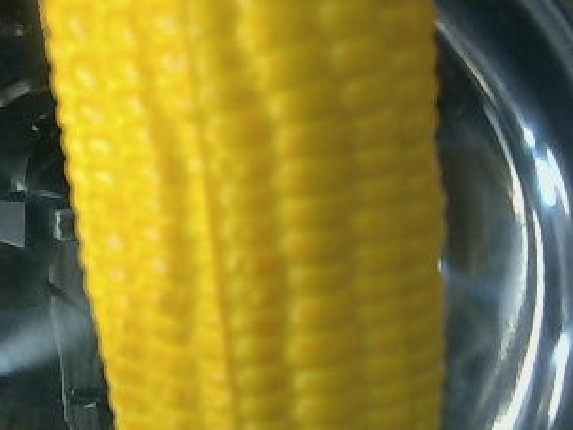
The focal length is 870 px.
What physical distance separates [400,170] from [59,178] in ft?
0.616

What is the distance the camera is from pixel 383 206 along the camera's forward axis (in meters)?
0.104

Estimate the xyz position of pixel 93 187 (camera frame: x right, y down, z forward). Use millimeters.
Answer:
(-23, -3, 104)

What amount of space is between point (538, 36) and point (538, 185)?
38mm

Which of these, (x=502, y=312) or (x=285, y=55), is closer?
(x=285, y=55)

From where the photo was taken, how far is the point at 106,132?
100mm

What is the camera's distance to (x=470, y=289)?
9.30 inches

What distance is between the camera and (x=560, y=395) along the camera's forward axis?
0.224 meters

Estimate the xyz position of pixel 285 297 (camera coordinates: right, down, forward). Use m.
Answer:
(0.000, 0.010, 0.102)

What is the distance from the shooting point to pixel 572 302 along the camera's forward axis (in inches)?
8.64

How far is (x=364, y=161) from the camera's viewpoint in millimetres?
102

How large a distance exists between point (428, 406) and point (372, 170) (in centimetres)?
3.5

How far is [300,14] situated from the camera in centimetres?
9.4

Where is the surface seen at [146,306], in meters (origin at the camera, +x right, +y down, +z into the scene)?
(-0.017, 0.011, 0.104)

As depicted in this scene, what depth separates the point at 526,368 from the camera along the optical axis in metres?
0.229

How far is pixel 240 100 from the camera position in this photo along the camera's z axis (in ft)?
0.309

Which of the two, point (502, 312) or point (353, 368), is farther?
point (502, 312)

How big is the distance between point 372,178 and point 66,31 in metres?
0.040

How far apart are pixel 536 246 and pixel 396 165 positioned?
12.7 cm

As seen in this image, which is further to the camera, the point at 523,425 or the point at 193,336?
the point at 523,425
